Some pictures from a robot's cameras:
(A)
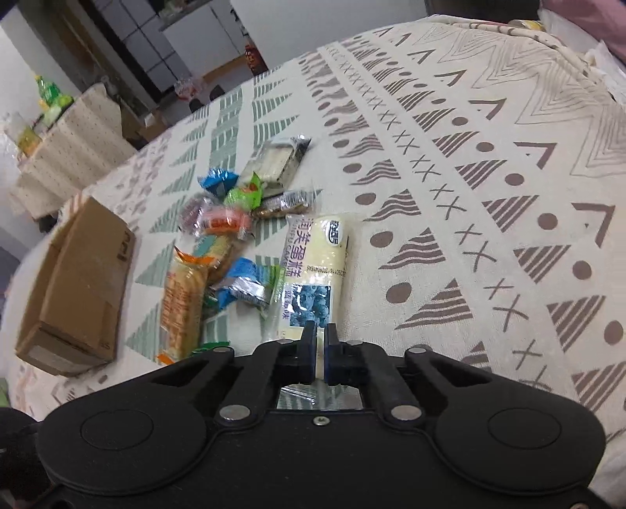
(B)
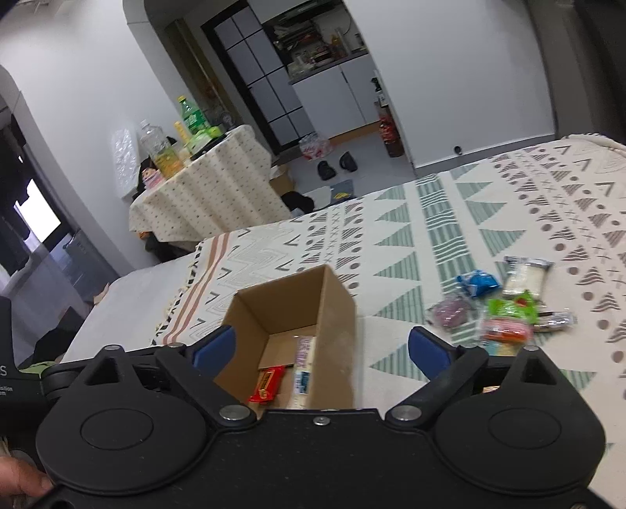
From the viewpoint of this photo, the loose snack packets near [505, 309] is 10.6 inches away.
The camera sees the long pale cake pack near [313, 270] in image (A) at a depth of 7.5 inches.
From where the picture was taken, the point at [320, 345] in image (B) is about 10.2 inches away.
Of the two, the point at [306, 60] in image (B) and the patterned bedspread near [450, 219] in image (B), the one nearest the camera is the patterned bedspread near [450, 219] in image (B).
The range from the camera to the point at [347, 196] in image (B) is 68.8 inches.
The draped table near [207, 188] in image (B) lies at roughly 34.8 inches from the camera.
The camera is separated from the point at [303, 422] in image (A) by 2.1 inches.
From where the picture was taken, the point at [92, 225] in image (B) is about 52.8 inches away.
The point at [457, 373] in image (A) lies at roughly 2.9 inches from the camera.
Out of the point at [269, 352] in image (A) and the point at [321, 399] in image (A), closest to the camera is the point at [269, 352] in image (A).
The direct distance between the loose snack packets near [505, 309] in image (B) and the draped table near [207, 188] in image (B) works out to 34.8 inches.
